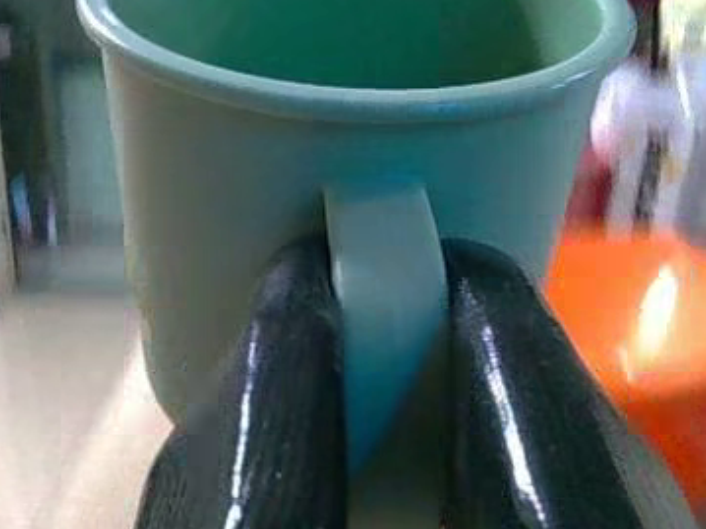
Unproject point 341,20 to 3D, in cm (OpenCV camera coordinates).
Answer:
(-0.3, -4.9, 15.8)

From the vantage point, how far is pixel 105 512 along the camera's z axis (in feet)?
1.033

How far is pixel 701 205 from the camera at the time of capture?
0.579 m

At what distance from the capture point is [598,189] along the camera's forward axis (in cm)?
56.6

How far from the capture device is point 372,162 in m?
0.092

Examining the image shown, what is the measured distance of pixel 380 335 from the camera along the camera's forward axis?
0.078 metres

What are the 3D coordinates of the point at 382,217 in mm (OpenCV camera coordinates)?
(3, -5, 86)

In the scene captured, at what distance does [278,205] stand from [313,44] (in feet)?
0.244

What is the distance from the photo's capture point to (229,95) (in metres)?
0.086

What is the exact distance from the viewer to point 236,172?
0.309 ft

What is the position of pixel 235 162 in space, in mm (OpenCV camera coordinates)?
(-14, -12, 93)

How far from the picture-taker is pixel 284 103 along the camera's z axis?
0.085m

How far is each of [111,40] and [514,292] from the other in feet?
0.188

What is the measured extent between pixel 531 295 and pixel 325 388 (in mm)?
24

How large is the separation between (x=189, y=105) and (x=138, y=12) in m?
0.043

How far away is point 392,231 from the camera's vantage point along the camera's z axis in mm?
84

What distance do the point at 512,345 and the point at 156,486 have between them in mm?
32
